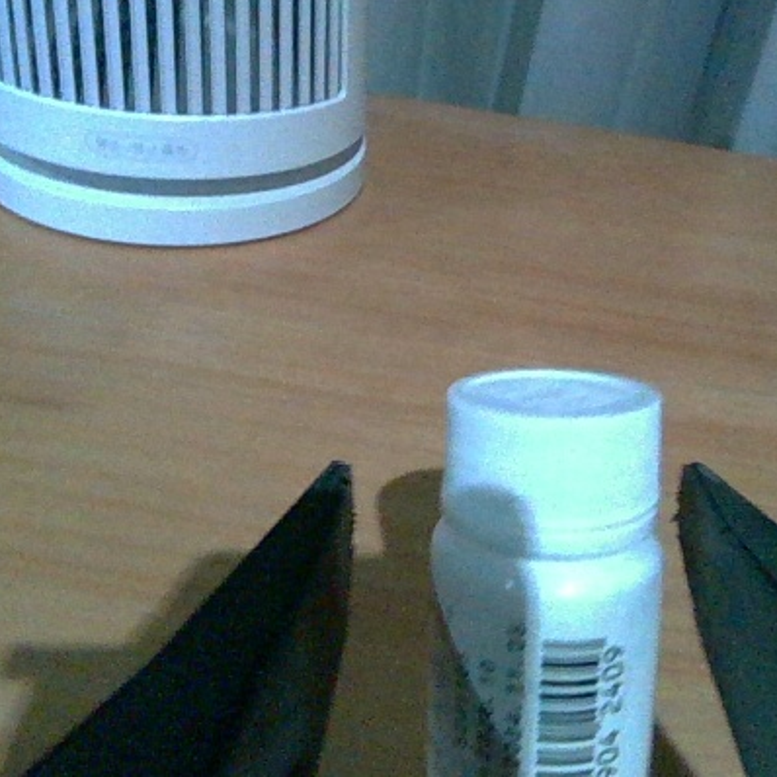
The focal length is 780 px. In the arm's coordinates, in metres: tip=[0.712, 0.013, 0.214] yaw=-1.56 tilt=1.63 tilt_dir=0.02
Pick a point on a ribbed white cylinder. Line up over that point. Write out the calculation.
Ribbed white cylinder: pixel (151, 34)
Going straight down, the gripper lands at: (467, 707)
Offset right in the image ~ -0.090 m
Offset up in the image ~ 0.135 m
Image right, in the arm's axes = (cos(yaw), sin(yaw)) = (cos(-1.56), sin(-1.56)) = (0.011, -1.000)
Image up, in the arm's axes = (-sin(yaw), cos(yaw)) = (1.000, 0.011)
Move = offset right * image right + offset up * image up = -0.090 * (0.011, -1.000) + 0.135 * (1.000, 0.011) = (0.134, 0.091) m
Target = tip + move = (0.712, 0.013) + (0.134, 0.091) = (0.846, 0.104) m
Length of the move = sqrt(0.134**2 + 0.091**2) = 0.162 m
Already lined up (within 0.02 m)? 0.162 >= 0.02, so no
